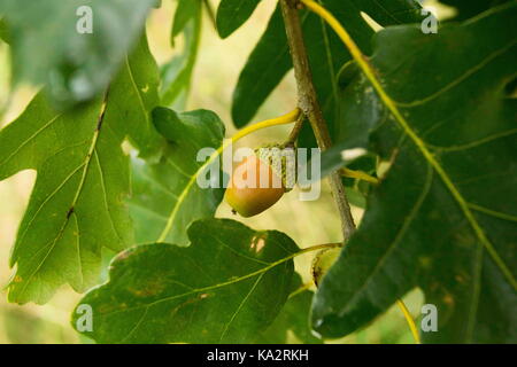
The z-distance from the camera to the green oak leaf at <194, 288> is 28.7cm.
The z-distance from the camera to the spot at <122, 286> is 28.0cm.
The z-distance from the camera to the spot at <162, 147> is 33.1cm.
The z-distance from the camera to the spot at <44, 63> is 19.4cm.
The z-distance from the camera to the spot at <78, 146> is 31.2cm.
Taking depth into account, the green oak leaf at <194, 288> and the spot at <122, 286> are 2.0cm apart.
